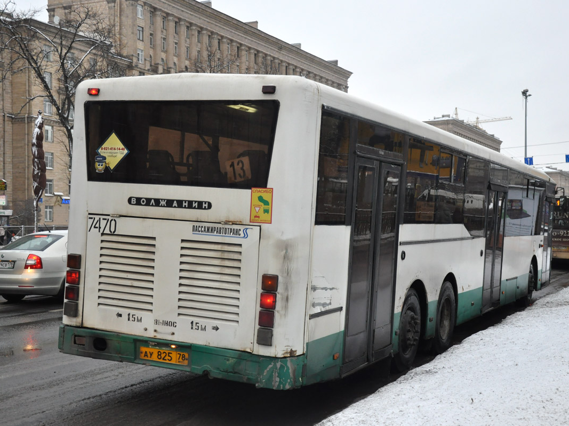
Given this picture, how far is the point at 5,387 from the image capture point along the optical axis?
22.3 ft

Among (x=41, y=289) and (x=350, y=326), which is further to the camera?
(x=41, y=289)

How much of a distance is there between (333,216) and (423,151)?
2438 mm

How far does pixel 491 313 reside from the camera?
1362 centimetres

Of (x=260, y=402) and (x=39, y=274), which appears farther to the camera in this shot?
(x=39, y=274)

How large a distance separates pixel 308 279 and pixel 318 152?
1.08 metres

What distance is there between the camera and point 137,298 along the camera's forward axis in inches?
235

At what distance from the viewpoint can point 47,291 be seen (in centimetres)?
1302

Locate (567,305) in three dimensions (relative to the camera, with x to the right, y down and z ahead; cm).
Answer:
(535, 176, 1258)

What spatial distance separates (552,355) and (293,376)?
3.54m

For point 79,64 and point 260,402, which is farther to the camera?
point 79,64

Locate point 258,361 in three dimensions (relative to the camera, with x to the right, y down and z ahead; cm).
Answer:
(-21, 122, 547)

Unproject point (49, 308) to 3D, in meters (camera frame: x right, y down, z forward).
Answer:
(-4.56, 1.86, 12.95)

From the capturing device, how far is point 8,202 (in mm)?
60604

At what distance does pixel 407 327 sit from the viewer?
25.7 feet

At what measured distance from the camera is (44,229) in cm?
2852

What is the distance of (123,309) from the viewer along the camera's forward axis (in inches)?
238

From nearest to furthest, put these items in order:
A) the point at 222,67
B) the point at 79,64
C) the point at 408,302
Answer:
the point at 408,302, the point at 79,64, the point at 222,67

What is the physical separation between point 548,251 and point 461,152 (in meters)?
8.30

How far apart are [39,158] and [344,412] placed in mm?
18702

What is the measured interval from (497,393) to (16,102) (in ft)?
212

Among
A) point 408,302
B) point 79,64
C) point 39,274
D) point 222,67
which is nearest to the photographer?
point 408,302

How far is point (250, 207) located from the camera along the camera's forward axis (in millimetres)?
5570
